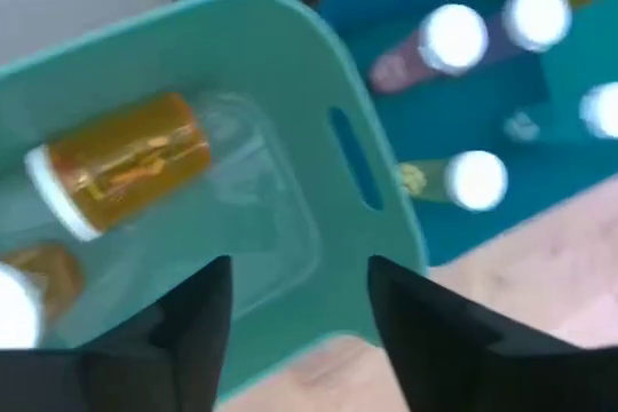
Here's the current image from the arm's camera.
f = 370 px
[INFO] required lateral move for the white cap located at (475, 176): Right
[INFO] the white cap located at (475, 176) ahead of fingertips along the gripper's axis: 6.2 cm
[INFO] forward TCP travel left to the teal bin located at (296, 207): 9.9 cm
